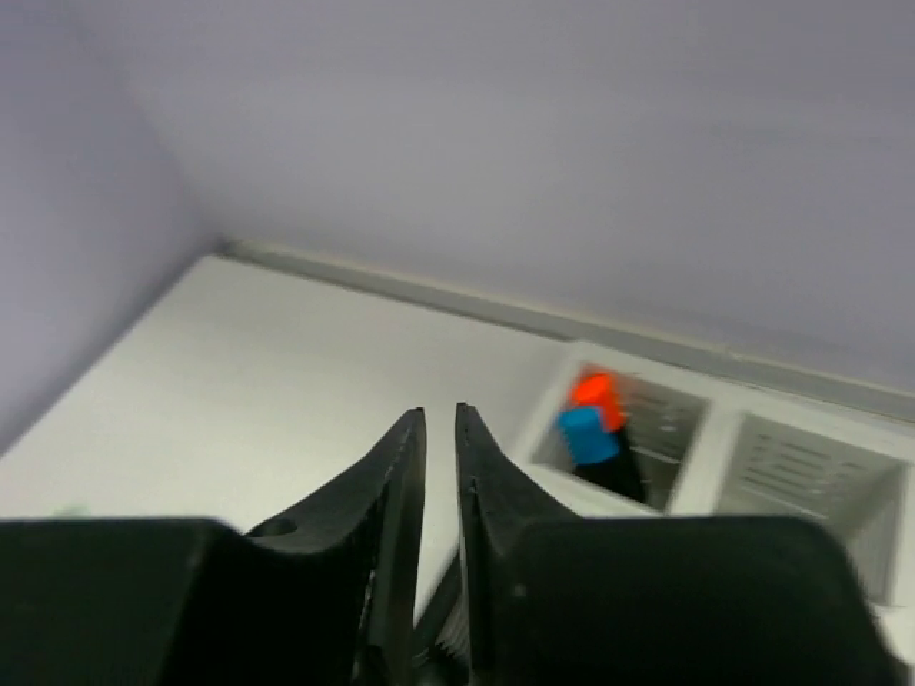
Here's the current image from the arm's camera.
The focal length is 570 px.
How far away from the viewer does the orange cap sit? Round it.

Looks like 0.33m.

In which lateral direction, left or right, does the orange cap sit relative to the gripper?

Right!

